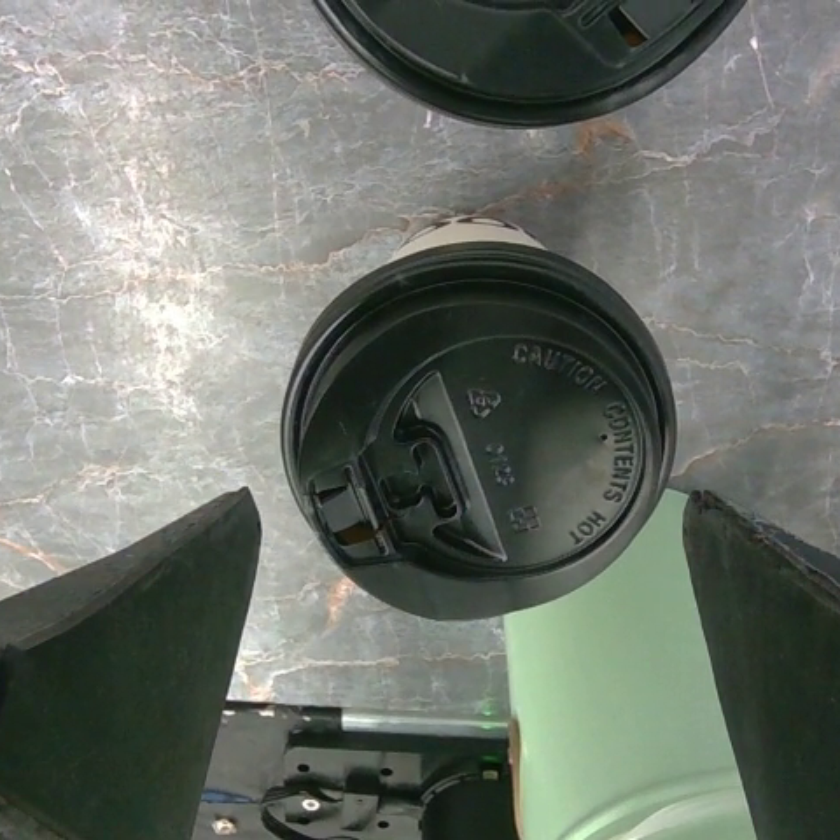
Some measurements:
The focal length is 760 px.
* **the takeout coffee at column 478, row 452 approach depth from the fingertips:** 0.016 meters
